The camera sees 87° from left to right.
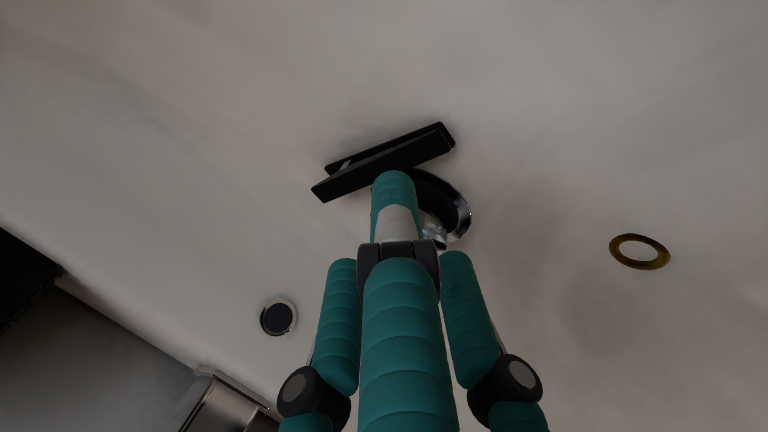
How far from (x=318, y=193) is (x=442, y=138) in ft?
0.27

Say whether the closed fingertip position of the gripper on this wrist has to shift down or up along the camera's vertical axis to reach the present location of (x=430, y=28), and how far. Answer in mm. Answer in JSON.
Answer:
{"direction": "up", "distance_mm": 85}

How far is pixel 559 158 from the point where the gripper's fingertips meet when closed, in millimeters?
85

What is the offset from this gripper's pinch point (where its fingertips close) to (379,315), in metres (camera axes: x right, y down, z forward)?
(-0.006, 0.000, -0.067)

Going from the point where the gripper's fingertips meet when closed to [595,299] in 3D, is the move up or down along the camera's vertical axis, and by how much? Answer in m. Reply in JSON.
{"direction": "down", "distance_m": 0.030}

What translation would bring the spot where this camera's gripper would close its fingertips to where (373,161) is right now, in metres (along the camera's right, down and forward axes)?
(-0.010, -0.043, 0.066)

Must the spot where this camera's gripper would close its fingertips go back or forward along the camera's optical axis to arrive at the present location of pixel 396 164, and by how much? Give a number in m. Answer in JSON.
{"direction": "forward", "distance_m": 0.062}

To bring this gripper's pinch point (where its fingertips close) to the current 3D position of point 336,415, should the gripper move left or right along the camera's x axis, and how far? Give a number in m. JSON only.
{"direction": "left", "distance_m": 0.017}

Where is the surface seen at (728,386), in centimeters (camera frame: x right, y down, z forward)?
(17.9, 8.9, 20.9)

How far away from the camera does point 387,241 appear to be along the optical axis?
87mm

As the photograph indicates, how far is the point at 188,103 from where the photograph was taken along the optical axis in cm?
22.7

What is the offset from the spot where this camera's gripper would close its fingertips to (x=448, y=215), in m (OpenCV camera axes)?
(0.031, -0.016, 0.093)

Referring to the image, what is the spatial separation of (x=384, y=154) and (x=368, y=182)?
0.02 meters

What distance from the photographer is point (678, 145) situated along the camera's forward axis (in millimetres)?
132

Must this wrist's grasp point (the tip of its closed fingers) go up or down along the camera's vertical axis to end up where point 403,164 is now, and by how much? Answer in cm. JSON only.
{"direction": "up", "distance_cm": 4.1}

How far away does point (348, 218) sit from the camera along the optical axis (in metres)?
0.27

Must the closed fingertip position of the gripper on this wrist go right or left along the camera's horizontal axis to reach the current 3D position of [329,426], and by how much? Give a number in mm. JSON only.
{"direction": "left", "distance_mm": 19}

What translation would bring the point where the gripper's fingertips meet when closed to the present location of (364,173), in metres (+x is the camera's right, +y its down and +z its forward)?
(-0.015, -0.038, 0.072)

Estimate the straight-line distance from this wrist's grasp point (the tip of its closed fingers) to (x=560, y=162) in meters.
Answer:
0.09
